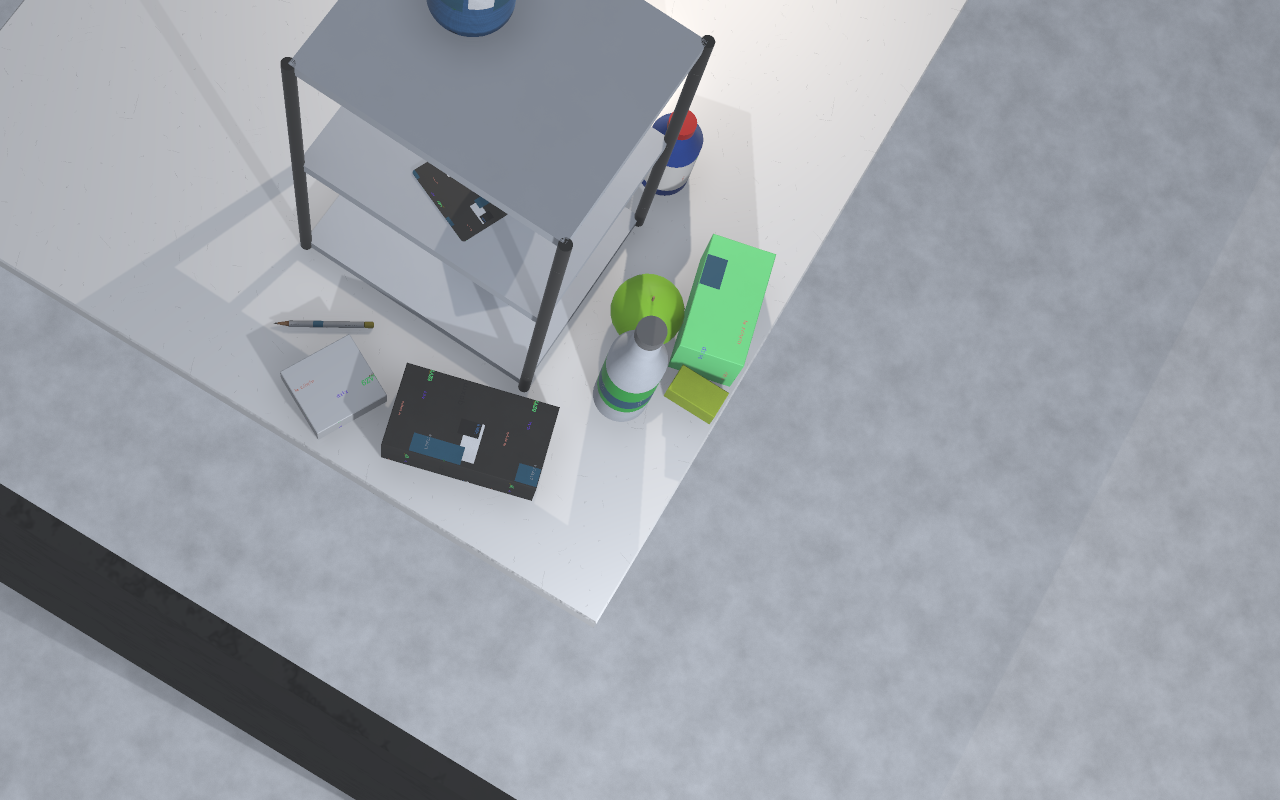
required jaw opening for the box at (333, 386) (m) ... 0.08
the box at (333, 386) distance to camera (m) ... 1.89
